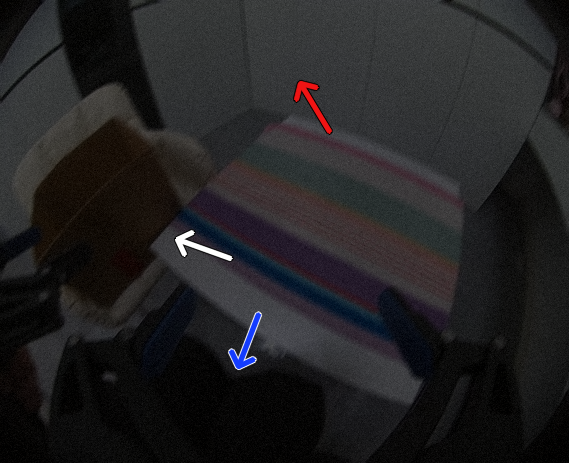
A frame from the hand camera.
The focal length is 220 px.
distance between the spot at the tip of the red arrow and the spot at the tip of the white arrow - 1.264 meters
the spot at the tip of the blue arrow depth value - 0.624 meters
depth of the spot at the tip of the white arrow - 0.384 meters
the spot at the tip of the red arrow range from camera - 1.189 meters
